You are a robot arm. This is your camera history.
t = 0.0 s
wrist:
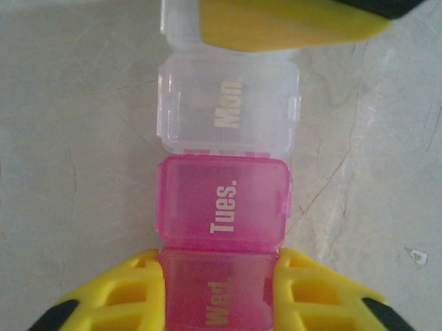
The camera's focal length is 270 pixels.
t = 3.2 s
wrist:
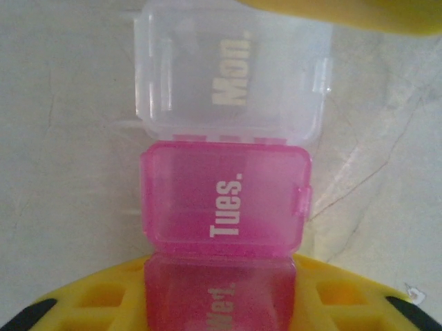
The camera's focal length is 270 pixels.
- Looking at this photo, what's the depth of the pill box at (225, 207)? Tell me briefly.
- 6.4 cm.
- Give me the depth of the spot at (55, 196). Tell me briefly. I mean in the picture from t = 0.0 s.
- The depth is 10.0 cm.
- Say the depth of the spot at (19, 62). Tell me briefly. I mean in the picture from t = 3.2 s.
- Its depth is about 7.6 cm.
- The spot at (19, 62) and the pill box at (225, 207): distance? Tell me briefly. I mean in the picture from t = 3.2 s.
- About 7.1 cm apart.
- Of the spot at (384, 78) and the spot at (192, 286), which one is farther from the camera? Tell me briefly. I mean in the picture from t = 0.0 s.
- The spot at (384, 78), by depth.
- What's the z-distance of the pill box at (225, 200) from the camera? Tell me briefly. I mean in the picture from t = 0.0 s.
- Roughly 7.9 cm from the viewpoint.
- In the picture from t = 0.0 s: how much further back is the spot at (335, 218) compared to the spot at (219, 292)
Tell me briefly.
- Close to 2.7 cm.
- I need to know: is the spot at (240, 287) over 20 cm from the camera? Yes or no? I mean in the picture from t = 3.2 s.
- no
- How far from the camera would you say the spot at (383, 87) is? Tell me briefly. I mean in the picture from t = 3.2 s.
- Looks like 7.9 cm.
